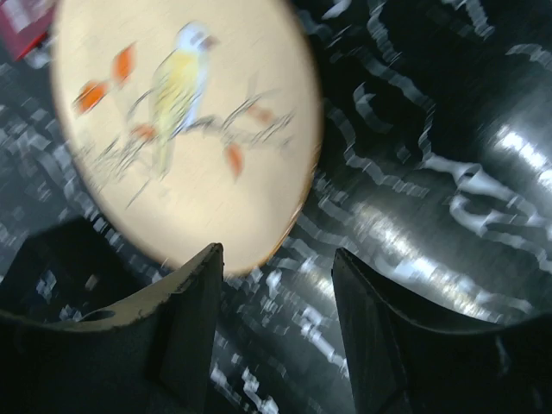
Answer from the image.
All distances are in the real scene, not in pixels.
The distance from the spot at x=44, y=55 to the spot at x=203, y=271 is 29 cm.
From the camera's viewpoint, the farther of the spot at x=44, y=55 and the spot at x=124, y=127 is the spot at x=44, y=55.
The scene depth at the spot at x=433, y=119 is 16 cm.
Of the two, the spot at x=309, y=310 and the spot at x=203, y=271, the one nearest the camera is the spot at x=203, y=271.
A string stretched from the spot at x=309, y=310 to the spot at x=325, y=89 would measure 16 cm.
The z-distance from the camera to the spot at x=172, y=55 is 20 cm.
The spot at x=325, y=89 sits 18 cm from the camera.
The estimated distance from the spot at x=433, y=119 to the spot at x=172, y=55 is 15 cm.
